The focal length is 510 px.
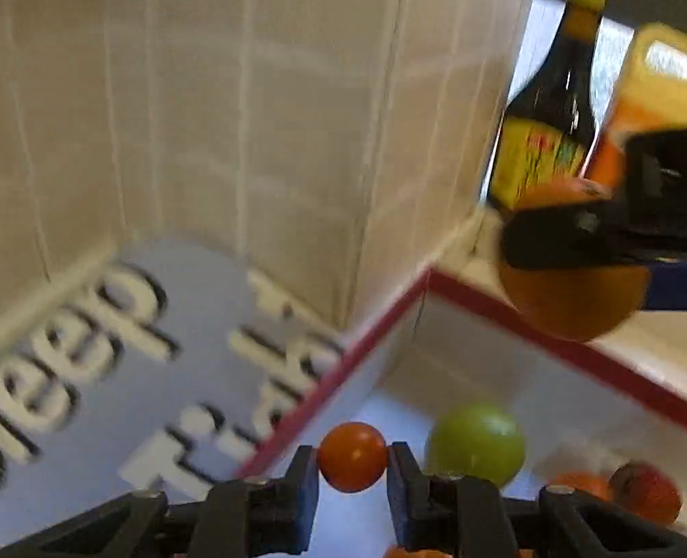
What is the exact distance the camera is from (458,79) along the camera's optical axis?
0.282 metres

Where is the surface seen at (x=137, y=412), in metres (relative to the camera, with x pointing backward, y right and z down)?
(-0.249, -0.111, 0.069)

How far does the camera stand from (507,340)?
281mm

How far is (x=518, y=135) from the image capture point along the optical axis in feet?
1.335

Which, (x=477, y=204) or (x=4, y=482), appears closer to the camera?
(x=4, y=482)

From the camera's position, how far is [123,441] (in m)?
0.238

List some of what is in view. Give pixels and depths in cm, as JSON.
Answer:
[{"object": "green fruit", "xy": [477, 443], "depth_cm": 22.2}, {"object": "tiled wall", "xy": [213, 62], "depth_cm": 24.1}, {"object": "small orange-red fruit", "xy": [352, 456], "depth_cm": 13.2}, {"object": "red-orange fruit", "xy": [646, 491], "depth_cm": 20.9}]

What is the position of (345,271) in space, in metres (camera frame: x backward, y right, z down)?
(-0.269, 0.001, -0.004)

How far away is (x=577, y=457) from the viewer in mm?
268

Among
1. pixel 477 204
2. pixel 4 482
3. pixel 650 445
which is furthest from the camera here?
pixel 477 204

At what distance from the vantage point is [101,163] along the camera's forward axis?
30.7 cm

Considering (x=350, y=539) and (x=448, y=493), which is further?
(x=350, y=539)

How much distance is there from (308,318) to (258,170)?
8.7 centimetres

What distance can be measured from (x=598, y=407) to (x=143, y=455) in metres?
0.258

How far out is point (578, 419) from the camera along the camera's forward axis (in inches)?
10.93

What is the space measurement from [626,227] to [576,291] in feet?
0.186

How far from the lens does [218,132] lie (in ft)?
0.863

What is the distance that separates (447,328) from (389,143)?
0.396ft
